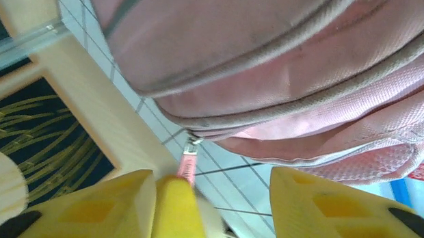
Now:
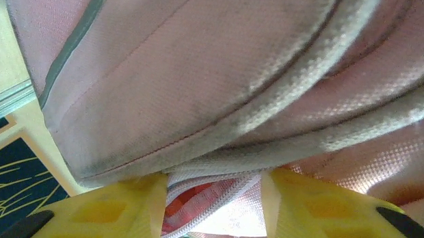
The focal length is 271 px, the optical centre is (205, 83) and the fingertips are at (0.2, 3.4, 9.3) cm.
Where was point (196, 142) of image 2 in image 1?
[252, 57]
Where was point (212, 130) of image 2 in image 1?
[263, 50]
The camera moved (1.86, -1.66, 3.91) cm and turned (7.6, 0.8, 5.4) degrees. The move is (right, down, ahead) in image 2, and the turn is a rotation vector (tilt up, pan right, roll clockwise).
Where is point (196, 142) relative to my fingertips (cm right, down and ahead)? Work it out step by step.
In image 1: (252, 57)
Lens distortion: small
Without the rotation = (252, 57) rotated by (-7.6, -0.8, -5.4) degrees = (247, 89)
Disparity in y = 89 - 142 = -53 px
Pixels from centre = 89 - 83 = 6 px
Depth = (focal length * move down - pixels from centre * move ahead) / disparity = (271 * (-1.66) - 6 * 3.91) / (-53) = (-449.86 - 23.46) / (-53) = -473.32 / (-53) = 8.9 cm
Right of the camera = (x - centre x) * depth / focal length = (196 - 205) * 8.9 / 271 = -0.3 cm
Down from the camera = (y - centre y) * depth / focal length = (142 - 83) * 8.9 / 271 = 1.9 cm
Offset = (right, down, depth) - fingertips = (-0.3, 1.9, 8.9) - (0.2, 3.4, 9.3) = (-0.5, -1.5, -0.4) cm
Would the fingertips close on that exact spot? maybe
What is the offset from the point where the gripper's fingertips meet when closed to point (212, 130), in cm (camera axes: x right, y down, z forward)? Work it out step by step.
In image 1: (263, 50)
Lens distortion: small
Without the rotation = (263, 50) rotated by (-7.6, -0.8, -5.4) degrees = (257, 81)
Disparity in y = 81 - 130 = -49 px
Pixels from centre = 81 - 83 = -2 px
Depth = (focal length * move down - pixels from centre * move ahead) / disparity = (271 * (-1.66) - (-2) * 3.91) / (-49) = (-449.86 - (-7.82)) / (-49) = -442.04 / (-49) = 9.0 cm
Right of the camera = (x - centre x) * depth / focal length = (212 - 205) * 9.0 / 271 = 0.2 cm
Down from the camera = (y - centre y) * depth / focal length = (130 - 83) * 9.0 / 271 = 1.6 cm
Offset = (right, down, depth) - fingertips = (0.2, 1.6, 9.0) - (0.2, 3.4, 9.3) = (0.0, -1.8, -0.3) cm
Would the fingertips close on that exact spot? no
